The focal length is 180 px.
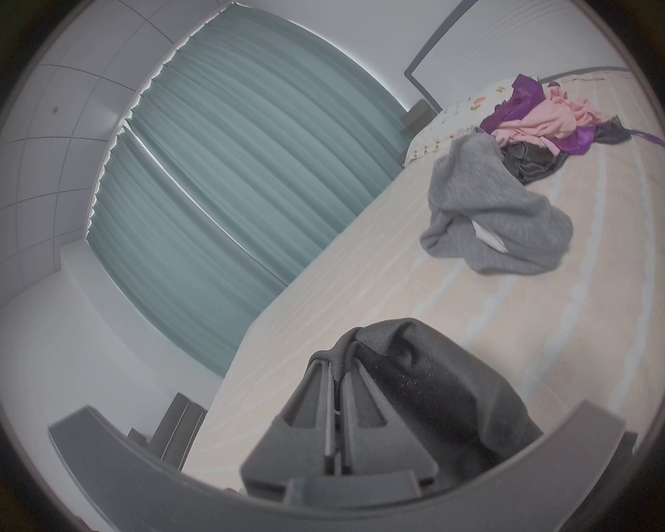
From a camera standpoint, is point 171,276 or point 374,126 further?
point 171,276

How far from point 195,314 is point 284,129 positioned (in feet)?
6.133

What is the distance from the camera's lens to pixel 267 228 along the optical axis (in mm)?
1323

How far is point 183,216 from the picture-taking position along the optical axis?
1221 mm

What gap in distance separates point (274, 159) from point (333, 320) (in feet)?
4.134

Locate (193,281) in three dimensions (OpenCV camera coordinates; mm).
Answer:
(-1294, 141, 1417)

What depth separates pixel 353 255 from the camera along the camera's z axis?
0.593 m

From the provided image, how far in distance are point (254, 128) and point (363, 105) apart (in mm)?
840

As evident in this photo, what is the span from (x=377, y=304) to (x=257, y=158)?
1360 mm

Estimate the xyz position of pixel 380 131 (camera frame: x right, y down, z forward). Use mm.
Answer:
(379, -1047, 1164)

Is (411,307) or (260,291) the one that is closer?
(411,307)

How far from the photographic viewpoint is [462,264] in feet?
0.696

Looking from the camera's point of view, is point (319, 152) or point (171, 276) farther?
point (171, 276)

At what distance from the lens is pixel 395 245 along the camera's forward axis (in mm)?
408

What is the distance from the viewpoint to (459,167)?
7.11 inches

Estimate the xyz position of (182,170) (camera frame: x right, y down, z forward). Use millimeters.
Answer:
(-1229, -792, 1096)

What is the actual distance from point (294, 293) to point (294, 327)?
34.9 cm

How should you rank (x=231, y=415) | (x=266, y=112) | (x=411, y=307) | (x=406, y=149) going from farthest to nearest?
(x=406, y=149) > (x=266, y=112) > (x=231, y=415) > (x=411, y=307)

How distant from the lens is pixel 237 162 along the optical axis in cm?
113.7

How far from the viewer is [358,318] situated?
31.7 cm

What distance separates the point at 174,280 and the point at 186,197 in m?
0.807

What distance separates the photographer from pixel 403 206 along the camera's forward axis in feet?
1.754

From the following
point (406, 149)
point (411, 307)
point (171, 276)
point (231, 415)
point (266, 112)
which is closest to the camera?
point (411, 307)
